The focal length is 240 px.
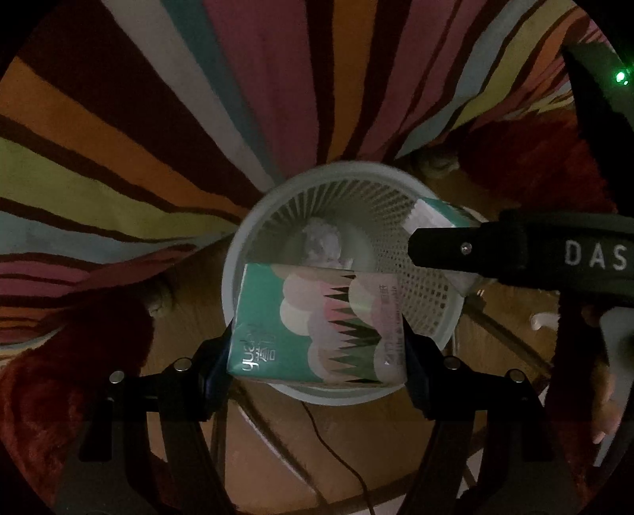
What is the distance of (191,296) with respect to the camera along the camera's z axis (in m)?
0.427

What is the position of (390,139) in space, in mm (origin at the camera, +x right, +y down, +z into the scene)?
(62, -100, 183)

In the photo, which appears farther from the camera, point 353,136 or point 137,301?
point 137,301

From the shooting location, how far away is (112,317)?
0.677 feet

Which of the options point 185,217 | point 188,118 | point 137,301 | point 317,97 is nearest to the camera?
point 188,118

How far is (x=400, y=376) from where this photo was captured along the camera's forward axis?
7.8 cm

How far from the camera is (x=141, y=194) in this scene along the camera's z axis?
91mm

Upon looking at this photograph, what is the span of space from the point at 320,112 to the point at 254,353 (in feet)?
0.358

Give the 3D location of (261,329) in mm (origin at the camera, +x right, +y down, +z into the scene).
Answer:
(-21, 27, 86)

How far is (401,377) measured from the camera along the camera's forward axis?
0.078m

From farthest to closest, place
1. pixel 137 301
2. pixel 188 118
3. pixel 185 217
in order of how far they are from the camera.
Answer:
pixel 137 301 > pixel 185 217 > pixel 188 118

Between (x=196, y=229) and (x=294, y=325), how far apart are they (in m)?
0.141

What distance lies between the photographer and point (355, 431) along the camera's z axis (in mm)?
504

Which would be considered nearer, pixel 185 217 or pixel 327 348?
pixel 327 348

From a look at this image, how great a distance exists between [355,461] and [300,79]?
809 mm

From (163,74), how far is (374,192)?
232 millimetres

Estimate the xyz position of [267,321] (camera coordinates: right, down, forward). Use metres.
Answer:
(-0.019, 0.024, 0.088)

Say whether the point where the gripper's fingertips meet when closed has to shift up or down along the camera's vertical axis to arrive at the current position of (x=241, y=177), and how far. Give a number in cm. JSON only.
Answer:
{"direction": "up", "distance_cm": 8.3}

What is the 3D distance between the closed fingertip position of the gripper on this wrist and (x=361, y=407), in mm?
498

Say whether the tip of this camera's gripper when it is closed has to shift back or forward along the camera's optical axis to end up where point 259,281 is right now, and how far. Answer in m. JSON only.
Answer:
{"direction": "back", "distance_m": 0.032}

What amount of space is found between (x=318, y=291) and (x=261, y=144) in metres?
0.076

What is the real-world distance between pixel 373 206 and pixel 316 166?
126 mm

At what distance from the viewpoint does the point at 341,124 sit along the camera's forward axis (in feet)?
0.406

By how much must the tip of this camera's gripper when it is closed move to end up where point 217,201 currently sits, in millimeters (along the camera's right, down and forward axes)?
(-67, -72, 21)

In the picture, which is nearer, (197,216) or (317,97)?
(317,97)

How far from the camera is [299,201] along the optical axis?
22.9 centimetres

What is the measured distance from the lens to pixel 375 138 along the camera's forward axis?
0.546 feet
